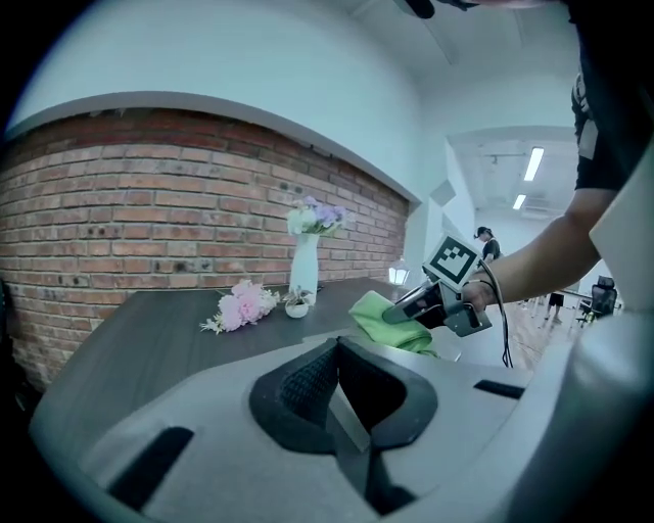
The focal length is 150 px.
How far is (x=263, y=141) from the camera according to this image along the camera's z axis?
0.525m

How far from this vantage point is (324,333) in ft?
1.146

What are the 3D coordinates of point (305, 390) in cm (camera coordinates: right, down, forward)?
(-1.4, 6.7, 6.6)

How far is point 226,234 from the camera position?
51.7cm

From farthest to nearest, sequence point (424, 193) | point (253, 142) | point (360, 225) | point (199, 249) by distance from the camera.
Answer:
1. point (424, 193)
2. point (360, 225)
3. point (253, 142)
4. point (199, 249)

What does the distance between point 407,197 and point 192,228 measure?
1.385 meters

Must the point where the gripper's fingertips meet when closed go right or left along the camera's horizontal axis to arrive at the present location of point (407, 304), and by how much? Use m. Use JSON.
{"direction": "right", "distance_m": 0.119}

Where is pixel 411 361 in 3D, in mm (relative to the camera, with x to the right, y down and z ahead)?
(45, 56, 72)

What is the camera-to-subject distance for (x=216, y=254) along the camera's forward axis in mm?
503

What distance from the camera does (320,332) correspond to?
0.354 meters

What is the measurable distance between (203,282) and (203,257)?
0.094 m

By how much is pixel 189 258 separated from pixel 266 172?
0.454 metres

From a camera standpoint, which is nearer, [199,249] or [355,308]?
[355,308]

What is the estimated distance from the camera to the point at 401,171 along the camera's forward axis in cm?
92.1

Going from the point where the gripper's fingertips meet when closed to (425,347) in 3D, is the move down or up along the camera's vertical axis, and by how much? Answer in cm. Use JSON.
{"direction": "down", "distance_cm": 11.1}

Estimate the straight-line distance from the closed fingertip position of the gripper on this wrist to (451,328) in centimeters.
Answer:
21.3

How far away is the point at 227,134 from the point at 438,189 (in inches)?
58.39

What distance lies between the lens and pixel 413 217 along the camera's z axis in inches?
49.31

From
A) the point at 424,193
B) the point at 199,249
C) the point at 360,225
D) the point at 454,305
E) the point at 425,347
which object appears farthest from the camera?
the point at 424,193

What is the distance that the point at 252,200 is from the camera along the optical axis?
21.89 inches

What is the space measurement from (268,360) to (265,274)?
610mm

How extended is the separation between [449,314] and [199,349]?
432mm

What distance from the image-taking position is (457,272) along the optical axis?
0.180m

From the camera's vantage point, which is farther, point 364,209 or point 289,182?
point 364,209

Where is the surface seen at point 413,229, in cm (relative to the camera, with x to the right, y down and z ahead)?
(72.4, -28.7, 125.8)

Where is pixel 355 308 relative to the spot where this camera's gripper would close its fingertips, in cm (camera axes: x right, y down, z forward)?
(4.1, 4.4, 19.8)

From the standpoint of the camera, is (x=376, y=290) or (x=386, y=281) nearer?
(x=376, y=290)
